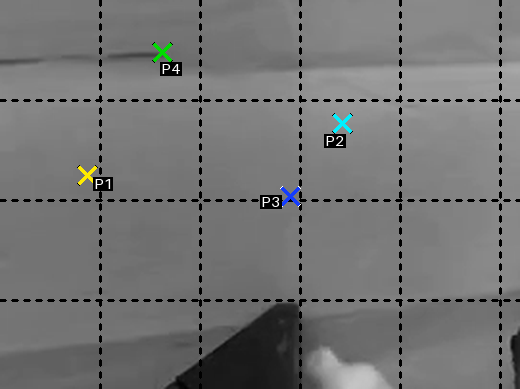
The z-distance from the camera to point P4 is 9.9 cm.
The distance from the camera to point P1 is 10.3 cm.
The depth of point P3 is 10.6 cm.
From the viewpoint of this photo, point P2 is 10.3 cm away.
